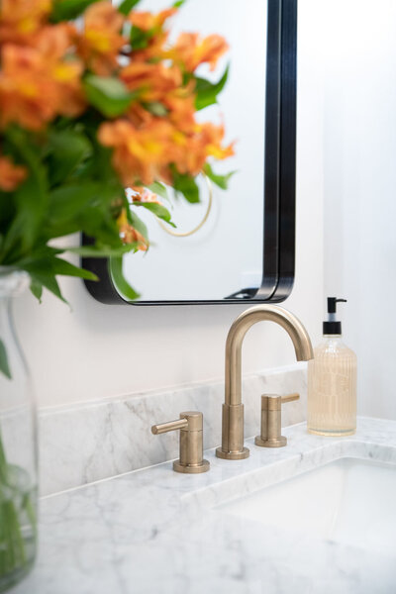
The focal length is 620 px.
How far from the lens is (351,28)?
1.36 meters

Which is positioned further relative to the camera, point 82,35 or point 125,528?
point 125,528

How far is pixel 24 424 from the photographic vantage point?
1.64ft

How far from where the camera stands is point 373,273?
4.26 ft

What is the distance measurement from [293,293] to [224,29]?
1.67ft

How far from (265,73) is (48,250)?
77 cm

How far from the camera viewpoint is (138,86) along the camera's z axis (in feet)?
1.36

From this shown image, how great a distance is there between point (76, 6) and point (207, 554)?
478mm

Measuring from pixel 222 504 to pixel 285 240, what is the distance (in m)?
0.54

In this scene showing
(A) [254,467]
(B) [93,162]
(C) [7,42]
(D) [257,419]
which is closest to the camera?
(C) [7,42]

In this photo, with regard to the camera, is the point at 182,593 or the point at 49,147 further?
the point at 182,593

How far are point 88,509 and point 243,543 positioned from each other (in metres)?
0.19

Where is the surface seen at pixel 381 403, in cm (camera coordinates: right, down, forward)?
(38, 22, 129)

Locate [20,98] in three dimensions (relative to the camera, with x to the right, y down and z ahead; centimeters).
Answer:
(-10, -11, 35)

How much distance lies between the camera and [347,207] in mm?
1337

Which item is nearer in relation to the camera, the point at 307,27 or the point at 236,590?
the point at 236,590

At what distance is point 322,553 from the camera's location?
0.59 meters

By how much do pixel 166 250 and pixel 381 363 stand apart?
1.97 ft

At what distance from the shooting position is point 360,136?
1320mm

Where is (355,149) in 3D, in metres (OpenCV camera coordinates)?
(0.34, -0.32, 1.33)

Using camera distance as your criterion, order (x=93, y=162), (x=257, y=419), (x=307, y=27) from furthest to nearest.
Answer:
1. (x=307, y=27)
2. (x=257, y=419)
3. (x=93, y=162)

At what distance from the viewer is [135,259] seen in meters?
0.88

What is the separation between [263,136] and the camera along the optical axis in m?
1.14
